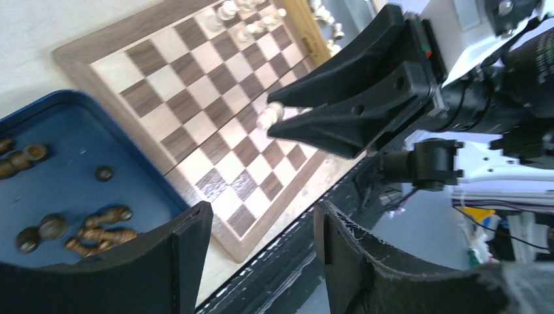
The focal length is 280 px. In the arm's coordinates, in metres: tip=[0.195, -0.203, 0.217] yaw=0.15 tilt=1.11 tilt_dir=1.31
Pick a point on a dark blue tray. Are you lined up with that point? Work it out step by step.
Dark blue tray: pixel (64, 122)
Where the gripper would land if it went straight down: (157, 201)
Offset right in the picture ≈ -0.087 m
Offset up in the picture ≈ 0.072 m
Picture right, in the arm's axes = (cos(yaw), sin(yaw)) = (cos(0.15), sin(0.15)) = (0.989, 0.149)
Picture up, in the arm's axes = (-sin(yaw), cos(yaw)) = (-0.149, 0.989)
Move = offset right · picture right + offset up · picture up = -0.087 · (0.989, 0.149) + 0.072 · (-0.149, 0.989) = (-0.097, 0.058) m
New position = tip + move = (0.195, -0.203) + (-0.097, 0.058) = (0.098, -0.145) m
Length of the move = √((-0.097)² + 0.058²) = 0.113 m
Lined up (within 0.02 m)? 0.113 ≥ 0.02, so no
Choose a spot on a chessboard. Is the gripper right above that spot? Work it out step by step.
Chessboard: pixel (181, 81)
Where the gripper would land if it went straight down: (157, 201)
Offset right in the picture ≈ 0.011 m
Offset up in the picture ≈ 0.130 m
Picture right, in the arm's axes = (cos(yaw), sin(yaw)) = (cos(0.15), sin(0.15)) = (0.989, 0.149)
Picture up, in the arm's axes = (-sin(yaw), cos(yaw)) = (-0.149, 0.989)
Move = offset right · picture right + offset up · picture up = 0.011 · (0.989, 0.149) + 0.130 · (-0.149, 0.989) = (-0.008, 0.130) m
New position = tip + move = (0.195, -0.203) + (-0.008, 0.130) = (0.187, -0.073) m
Length of the move = √((-0.008)² + 0.130²) = 0.130 m
Lined up (within 0.02 m)? 0.130 ≥ 0.02, so no
